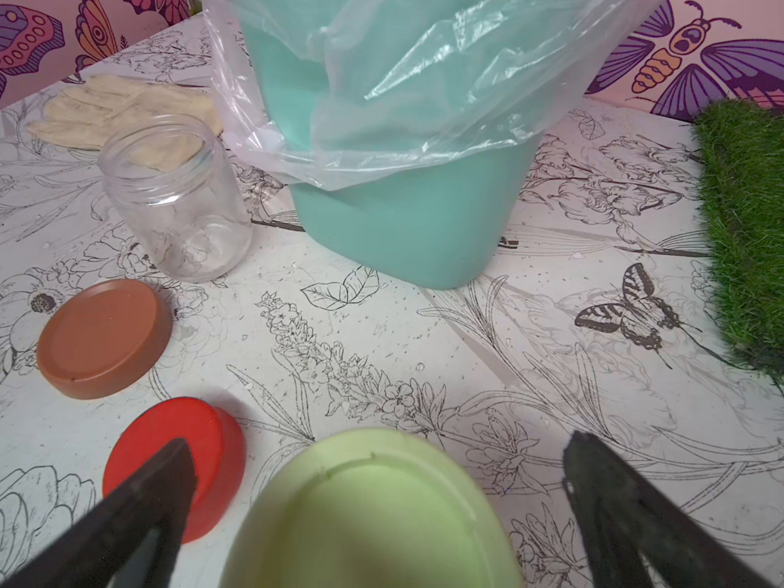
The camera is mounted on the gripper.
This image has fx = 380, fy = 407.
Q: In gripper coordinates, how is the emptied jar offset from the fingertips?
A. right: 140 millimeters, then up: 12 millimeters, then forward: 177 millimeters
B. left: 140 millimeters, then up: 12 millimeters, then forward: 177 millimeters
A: B
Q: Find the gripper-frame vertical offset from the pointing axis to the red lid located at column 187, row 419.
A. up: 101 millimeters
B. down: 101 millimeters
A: B
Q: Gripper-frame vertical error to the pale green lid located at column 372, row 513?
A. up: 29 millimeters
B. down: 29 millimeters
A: B
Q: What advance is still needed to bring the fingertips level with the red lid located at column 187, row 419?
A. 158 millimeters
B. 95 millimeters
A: B
